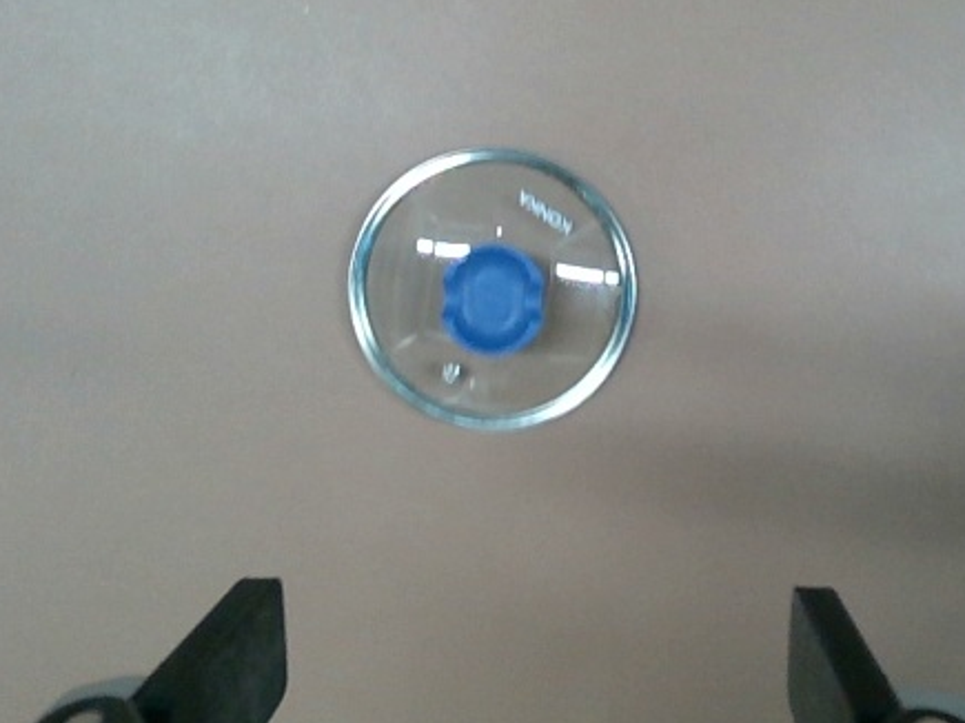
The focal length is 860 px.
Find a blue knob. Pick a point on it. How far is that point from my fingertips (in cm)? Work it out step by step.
Where the fingertips would meet: pixel (538, 636), depth ≈ 16.4 cm
Blue knob: pixel (493, 289), depth ≈ 46.9 cm
Forward = object depth - fingertip depth = 46.9 - 16.4 = 30.5 cm
Right of the fingertips ≈ -4.4 cm
Down from the fingertips ≈ -7.4 cm
Distance = √(forward² + right² + down²) = √(30.5² + (-4.4)² + (-7.4)²) = 31.7 cm
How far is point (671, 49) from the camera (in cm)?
51.7
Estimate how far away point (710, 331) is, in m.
0.54
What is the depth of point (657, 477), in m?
0.55
